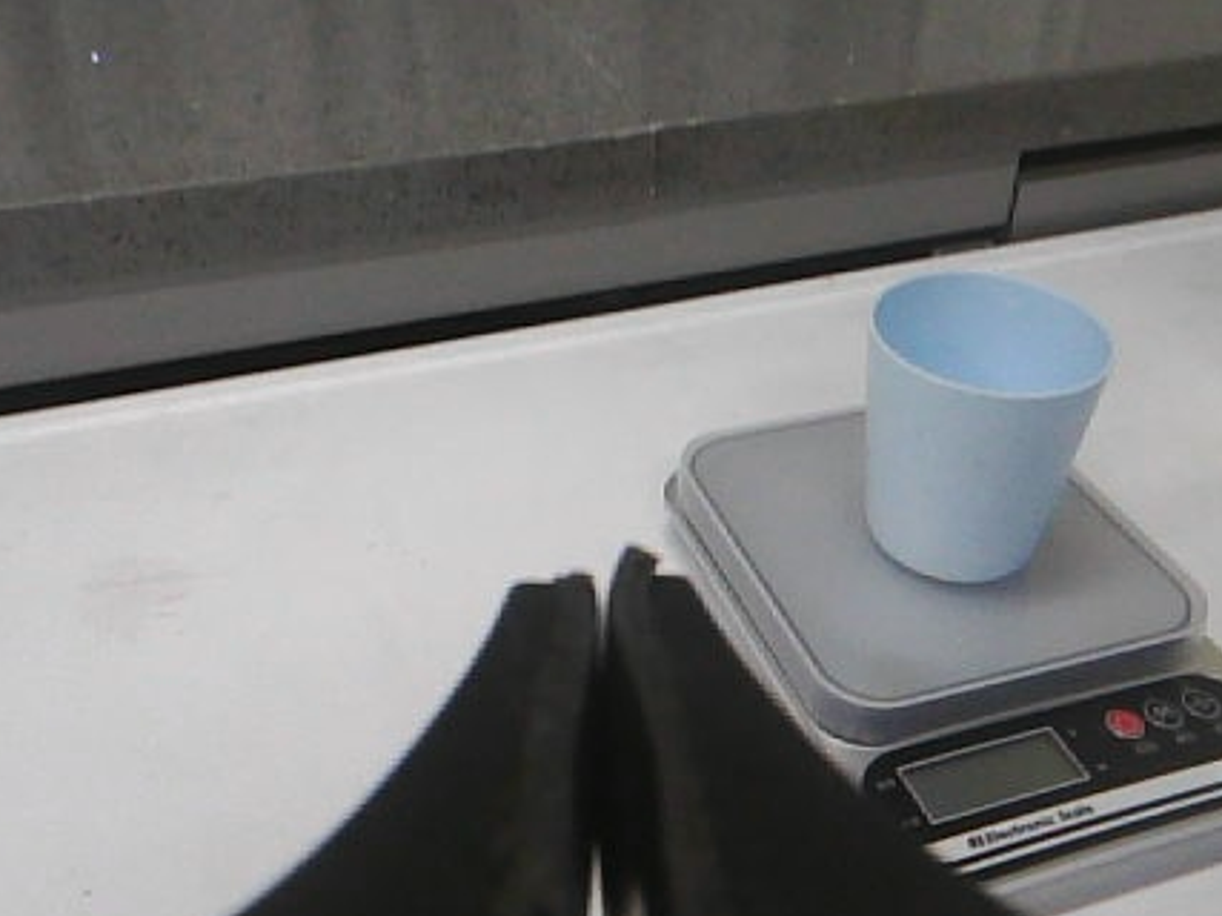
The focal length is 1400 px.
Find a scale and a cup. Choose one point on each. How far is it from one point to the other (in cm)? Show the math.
Scale: pixel (1043, 722), depth ≈ 43.8 cm
Cup: pixel (985, 364), depth ≈ 48.0 cm
Offset across the image ≈ 11.1 cm
Depth offset = 48.0 − 43.8 = 4.2 cm
Distance = √(offset across the image² + depth offset²) = √(11.1² + 4.2²) = 11.9 cm
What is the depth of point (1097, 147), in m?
0.76
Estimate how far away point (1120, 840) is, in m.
0.41
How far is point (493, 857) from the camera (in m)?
0.08
